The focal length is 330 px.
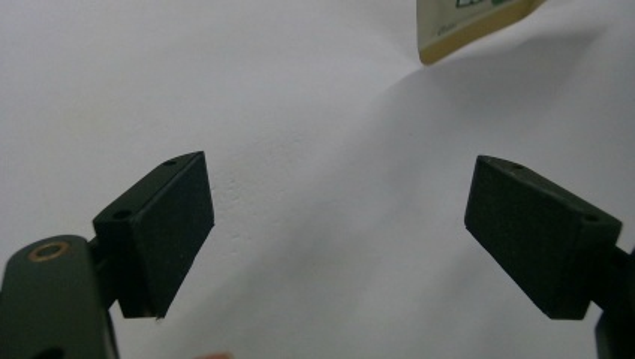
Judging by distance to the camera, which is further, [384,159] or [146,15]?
[146,15]

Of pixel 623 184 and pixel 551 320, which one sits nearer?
pixel 551 320

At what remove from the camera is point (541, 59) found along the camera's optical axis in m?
0.190

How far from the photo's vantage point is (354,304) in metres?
0.125

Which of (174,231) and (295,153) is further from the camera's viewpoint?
(295,153)

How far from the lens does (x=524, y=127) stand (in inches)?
6.45

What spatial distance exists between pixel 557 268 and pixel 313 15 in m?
0.205

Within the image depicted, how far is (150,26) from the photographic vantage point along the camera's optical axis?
0.216 m

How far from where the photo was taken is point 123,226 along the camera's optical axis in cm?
6.8

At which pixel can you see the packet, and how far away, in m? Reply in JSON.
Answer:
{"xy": [468, 24], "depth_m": 0.160}

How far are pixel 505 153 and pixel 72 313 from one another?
17.1cm

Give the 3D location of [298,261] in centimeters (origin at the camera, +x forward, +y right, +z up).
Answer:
(13.4, -0.8, -3.3)

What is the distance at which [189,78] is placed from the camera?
189 millimetres

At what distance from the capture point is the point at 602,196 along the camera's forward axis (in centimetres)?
14.4

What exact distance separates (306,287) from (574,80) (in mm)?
186

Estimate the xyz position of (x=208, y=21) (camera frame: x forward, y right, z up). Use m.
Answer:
(0.216, -0.073, 0.106)

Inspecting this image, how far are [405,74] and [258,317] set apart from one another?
148 mm

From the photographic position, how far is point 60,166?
0.161m
